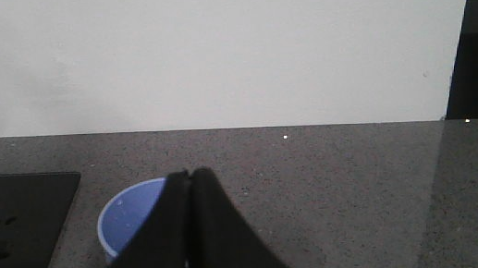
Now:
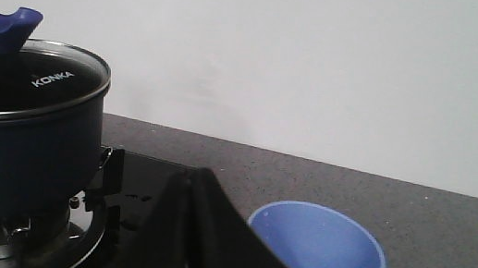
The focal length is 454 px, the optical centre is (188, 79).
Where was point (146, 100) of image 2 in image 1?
out of view
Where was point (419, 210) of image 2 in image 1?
[280, 150]
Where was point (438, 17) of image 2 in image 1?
out of view
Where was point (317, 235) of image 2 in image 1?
hidden
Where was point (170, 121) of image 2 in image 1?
[30, 129]
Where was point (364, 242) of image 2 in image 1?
hidden
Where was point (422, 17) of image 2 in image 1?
out of view
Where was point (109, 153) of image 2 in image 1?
out of view
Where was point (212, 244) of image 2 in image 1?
on the gripper
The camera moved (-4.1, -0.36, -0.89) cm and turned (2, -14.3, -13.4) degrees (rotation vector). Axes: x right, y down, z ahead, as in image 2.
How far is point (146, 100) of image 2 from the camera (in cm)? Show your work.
Match in image 1: out of view, so can't triangulate
Estimated depth: about 64.5 cm
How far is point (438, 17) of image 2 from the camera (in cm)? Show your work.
Match in image 1: out of view, so can't triangulate
Estimated depth: about 50.2 cm
